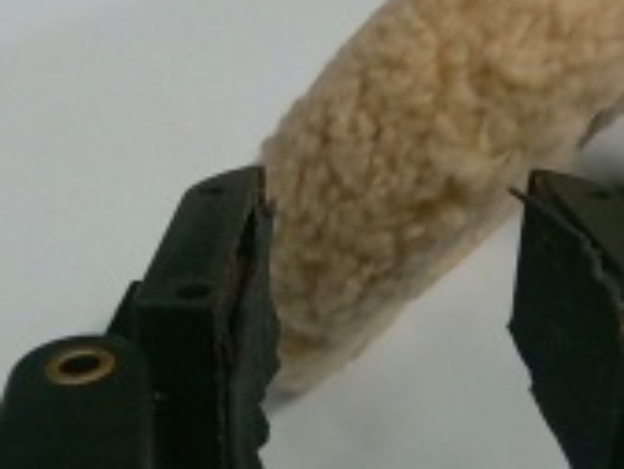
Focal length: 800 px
| point (507,367) distance to camera | 20cm |
| point (592,171) depth from viewpoint | 25cm |
| lens-to-point (367,282) distance | 15cm |
